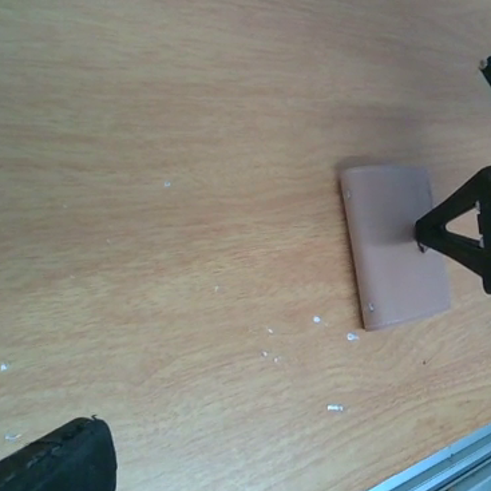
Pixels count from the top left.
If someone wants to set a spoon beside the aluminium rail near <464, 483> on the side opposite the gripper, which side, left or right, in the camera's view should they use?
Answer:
right
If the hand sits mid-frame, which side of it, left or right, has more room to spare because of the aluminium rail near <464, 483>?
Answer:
left
